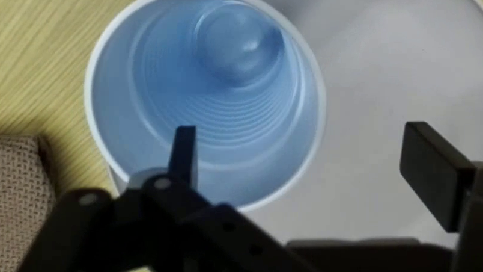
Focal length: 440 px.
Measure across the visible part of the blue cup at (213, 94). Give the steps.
Real size ≈ 9.1 cm
Opposite edges: (86, 73), (326, 114)
Size in pixels = √((326 − 86)² + (114 − 73)²) = 243 px
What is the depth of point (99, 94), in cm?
17.3
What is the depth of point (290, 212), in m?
0.314
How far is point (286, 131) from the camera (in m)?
0.196
